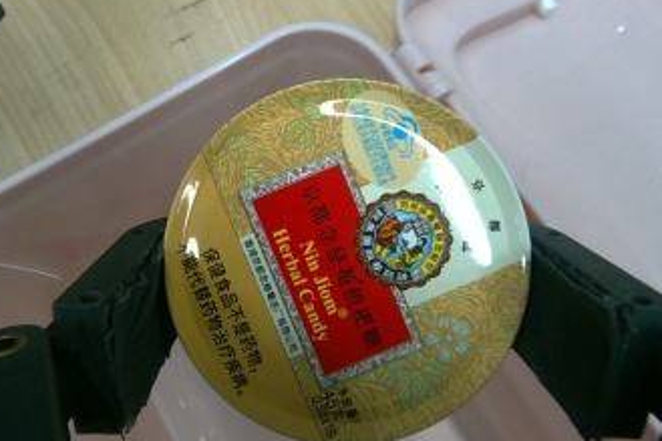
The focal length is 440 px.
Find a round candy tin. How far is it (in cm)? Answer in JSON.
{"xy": [349, 242], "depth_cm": 7.6}
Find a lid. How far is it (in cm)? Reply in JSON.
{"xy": [574, 59], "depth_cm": 17.2}
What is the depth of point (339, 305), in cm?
7.6
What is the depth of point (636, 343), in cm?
6.1
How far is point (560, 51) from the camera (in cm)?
17.2
